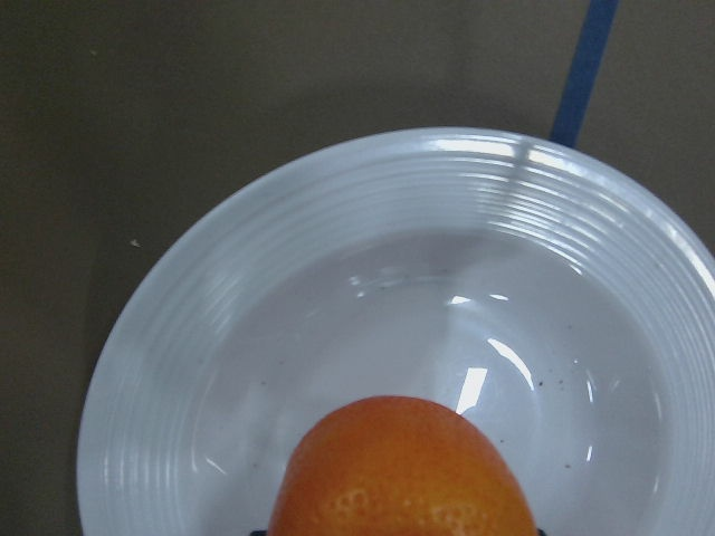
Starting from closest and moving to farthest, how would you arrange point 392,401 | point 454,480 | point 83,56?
point 454,480
point 392,401
point 83,56

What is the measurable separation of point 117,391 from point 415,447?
0.088m

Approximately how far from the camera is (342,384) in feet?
0.619

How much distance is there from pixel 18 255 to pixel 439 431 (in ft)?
0.497

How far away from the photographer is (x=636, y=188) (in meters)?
0.153

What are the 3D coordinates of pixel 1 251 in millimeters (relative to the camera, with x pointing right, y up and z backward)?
(-121, 7, -176)

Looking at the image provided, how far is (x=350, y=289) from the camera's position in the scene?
6.80 inches

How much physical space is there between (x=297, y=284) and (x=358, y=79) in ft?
0.241

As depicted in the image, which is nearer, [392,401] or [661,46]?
[392,401]

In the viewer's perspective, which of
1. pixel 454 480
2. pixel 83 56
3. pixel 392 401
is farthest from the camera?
pixel 83 56

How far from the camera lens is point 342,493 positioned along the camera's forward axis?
0.115m

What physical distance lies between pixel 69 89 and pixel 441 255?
0.435 feet

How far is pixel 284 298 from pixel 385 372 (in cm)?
5.3

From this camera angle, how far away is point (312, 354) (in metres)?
0.183

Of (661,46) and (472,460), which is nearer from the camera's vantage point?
(472,460)

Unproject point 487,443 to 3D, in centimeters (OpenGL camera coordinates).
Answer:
(3.8, -5.1, -15.3)

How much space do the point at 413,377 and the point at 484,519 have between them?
79 millimetres

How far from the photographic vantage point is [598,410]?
0.615 feet

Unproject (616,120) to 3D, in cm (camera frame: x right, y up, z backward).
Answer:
(9.2, 5.4, -18.5)

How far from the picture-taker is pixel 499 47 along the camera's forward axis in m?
0.178

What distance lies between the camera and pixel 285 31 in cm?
17.2

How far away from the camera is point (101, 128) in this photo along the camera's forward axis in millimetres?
172
